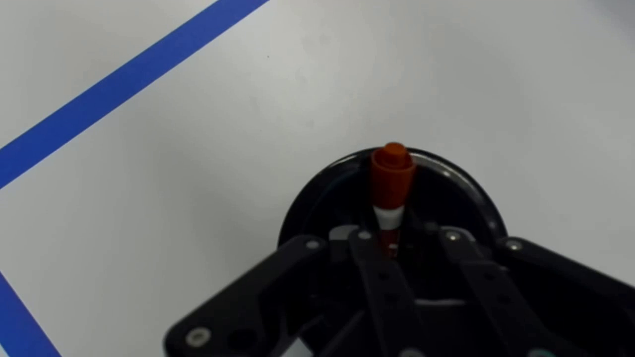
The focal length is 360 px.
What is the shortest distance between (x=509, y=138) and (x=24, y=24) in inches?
14.24

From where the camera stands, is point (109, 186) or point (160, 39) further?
point (160, 39)

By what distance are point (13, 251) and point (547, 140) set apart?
1.222 feet

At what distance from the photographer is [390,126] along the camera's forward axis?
0.262 m

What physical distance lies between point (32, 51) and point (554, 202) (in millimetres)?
386

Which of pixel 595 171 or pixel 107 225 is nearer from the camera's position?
pixel 107 225

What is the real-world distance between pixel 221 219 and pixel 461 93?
0.639 ft

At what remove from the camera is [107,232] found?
0.241 meters

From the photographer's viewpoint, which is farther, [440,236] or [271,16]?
[271,16]

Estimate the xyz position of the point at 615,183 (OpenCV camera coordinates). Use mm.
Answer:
(211, 3, 260)

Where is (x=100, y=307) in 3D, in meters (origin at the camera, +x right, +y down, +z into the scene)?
(-0.140, 0.082, 0.233)

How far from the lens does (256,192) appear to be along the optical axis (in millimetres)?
249

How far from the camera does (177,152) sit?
25.2cm

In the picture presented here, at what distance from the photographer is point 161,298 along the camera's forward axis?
235 millimetres

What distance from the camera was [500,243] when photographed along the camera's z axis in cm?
12.1

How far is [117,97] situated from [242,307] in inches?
8.88

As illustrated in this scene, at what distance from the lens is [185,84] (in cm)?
26.1

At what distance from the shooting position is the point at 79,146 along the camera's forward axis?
250 mm

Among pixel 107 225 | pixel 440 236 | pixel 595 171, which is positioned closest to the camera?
pixel 440 236

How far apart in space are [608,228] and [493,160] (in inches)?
3.60

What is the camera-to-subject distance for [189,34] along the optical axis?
0.880 ft

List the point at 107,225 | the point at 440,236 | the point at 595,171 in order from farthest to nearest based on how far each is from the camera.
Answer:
1. the point at 595,171
2. the point at 107,225
3. the point at 440,236

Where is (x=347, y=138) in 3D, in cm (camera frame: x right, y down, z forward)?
(1.9, -3.0, 25.9)
